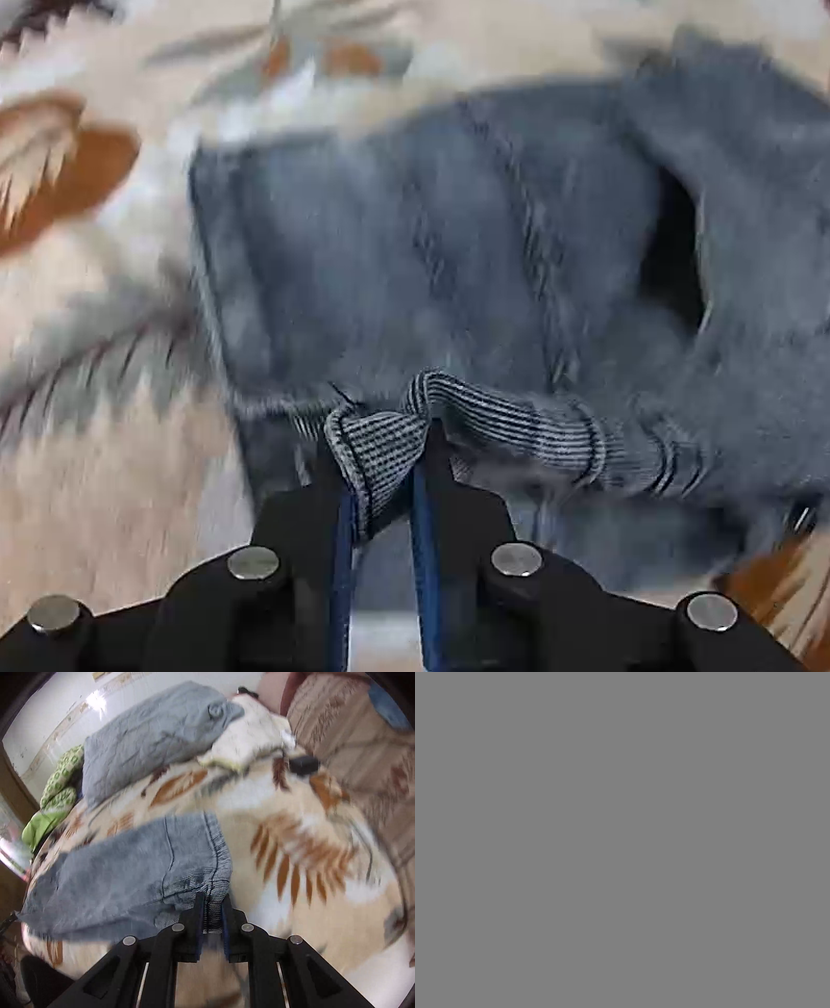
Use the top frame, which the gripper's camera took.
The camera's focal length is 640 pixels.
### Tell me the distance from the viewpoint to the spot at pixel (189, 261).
Somewhere near 24cm.

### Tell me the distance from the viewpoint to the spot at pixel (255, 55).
Somewhere near 33cm.

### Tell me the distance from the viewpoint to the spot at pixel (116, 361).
Somewhere near 22cm.

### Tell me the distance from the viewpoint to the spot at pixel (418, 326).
Somewhere near 19cm.

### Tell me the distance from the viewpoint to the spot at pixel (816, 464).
Somewhere near 18cm.

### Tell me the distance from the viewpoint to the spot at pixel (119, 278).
Somewhere near 23cm.

